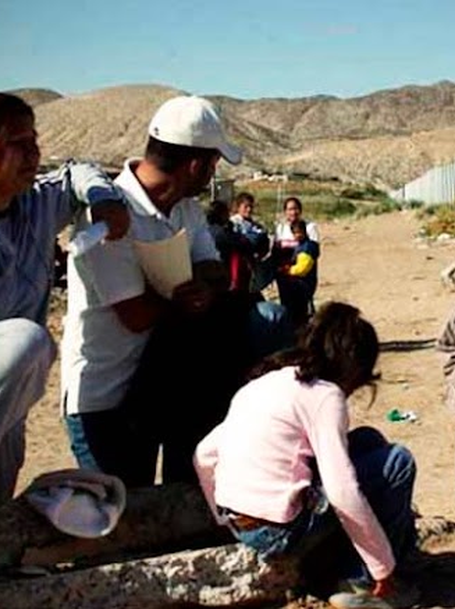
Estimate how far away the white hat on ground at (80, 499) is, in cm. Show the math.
Opposite edges: (23, 491), (122, 515)
Actual size ≈ 33.5 cm
Size in pixels = √((122 - 23)² + (515 - 491)²) = 102 px
Focal length ≈ 1190 px
Distance = focal length · actual size / size in pixels = 1190 · 33.5 / 102 = 390.8 cm
